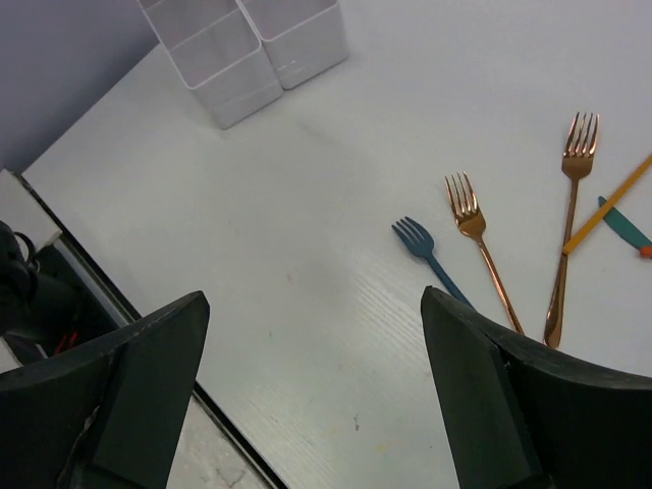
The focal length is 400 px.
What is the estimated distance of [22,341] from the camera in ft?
1.401

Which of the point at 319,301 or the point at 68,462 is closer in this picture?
the point at 68,462

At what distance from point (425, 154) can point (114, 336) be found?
353mm

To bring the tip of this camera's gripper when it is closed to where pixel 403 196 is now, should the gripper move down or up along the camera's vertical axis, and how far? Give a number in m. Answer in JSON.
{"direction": "up", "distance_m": 0.068}

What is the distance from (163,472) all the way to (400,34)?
0.506m

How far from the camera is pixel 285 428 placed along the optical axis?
1.060ft

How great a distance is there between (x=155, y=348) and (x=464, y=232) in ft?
0.984

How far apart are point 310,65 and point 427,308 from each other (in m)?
0.403

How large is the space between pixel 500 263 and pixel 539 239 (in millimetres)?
38

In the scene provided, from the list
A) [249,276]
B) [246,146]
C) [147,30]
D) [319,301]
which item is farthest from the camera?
[147,30]

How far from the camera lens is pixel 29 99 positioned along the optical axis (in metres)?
0.553

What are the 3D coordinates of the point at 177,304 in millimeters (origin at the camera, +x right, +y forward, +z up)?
(-47, 127, -18)

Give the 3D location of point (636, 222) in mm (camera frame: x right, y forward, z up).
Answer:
(248, 320, 20)

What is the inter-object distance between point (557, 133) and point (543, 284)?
15.1cm

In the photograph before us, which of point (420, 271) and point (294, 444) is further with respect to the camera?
point (420, 271)

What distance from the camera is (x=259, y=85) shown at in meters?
0.454

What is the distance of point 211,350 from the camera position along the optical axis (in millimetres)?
368

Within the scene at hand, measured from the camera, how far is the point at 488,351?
0.089 m

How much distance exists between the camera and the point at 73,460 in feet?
0.232

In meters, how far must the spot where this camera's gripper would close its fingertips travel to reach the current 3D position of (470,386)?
0.065

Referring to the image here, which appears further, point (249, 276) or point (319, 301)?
point (249, 276)

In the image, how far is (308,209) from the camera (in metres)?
0.406

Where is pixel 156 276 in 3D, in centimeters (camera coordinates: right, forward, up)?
(-17.9, 41.8, -3.0)

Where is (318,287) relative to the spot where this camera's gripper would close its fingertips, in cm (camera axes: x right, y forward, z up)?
(-0.4, 21.9, -1.7)

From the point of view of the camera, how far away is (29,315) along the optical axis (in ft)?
1.203

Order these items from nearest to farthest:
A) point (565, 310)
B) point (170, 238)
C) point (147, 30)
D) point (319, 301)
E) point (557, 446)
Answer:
point (557, 446), point (565, 310), point (319, 301), point (170, 238), point (147, 30)

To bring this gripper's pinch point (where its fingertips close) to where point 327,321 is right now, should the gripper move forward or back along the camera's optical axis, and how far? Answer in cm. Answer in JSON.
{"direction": "forward", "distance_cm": 20.3}
